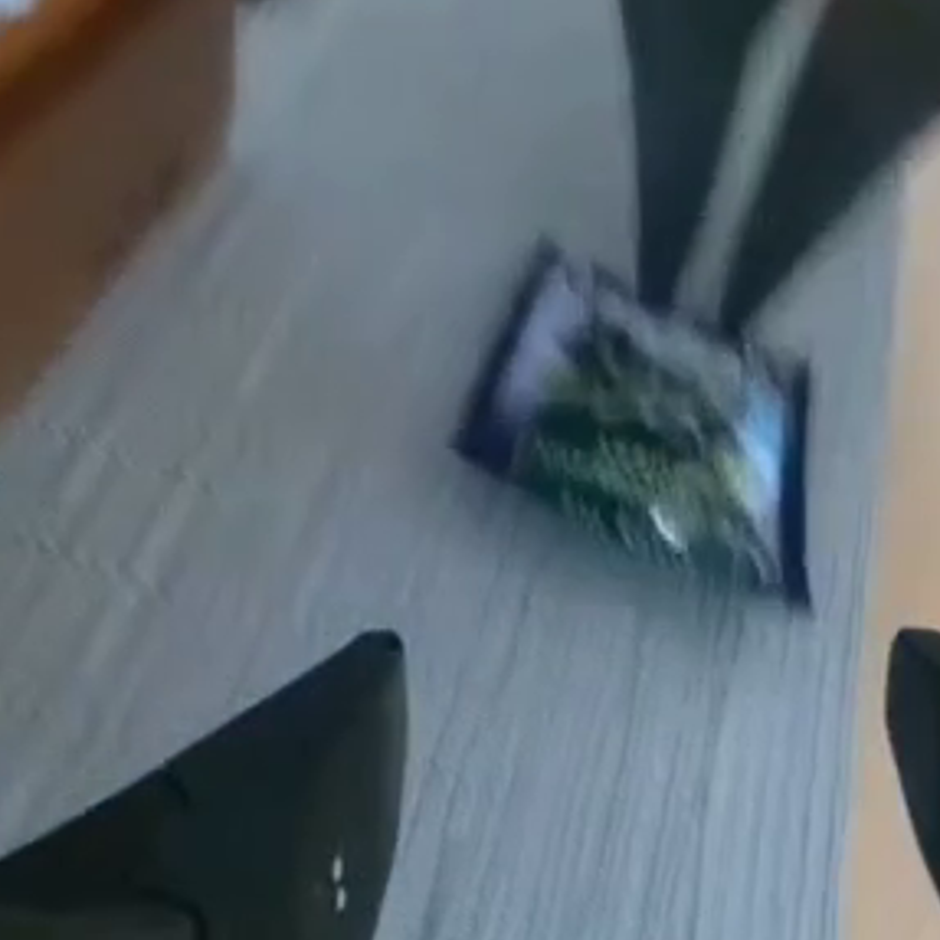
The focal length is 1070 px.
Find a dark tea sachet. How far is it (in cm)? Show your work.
Position in the image: (637, 417)
Edges: (492, 351), (805, 502)
Size in the image = √((805 - 492)² + (502 - 351)²) = 348 px
Actual size ≈ 6.7 cm
Depth = focal length × actual size / size in the image = 1070 × 6.7 / 348 = 20.6 cm
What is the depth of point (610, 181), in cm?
24.1
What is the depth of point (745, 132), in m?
0.195
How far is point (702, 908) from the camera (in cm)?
16.5
